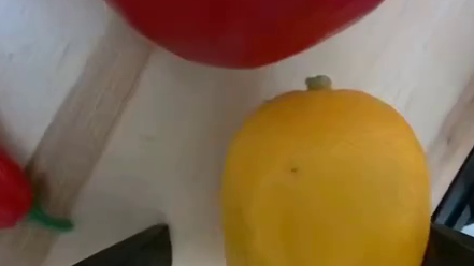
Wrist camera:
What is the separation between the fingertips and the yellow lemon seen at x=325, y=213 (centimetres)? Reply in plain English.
Straight-line range from the fingertips to the yellow lemon seen at x=325, y=213: 3.8 cm.
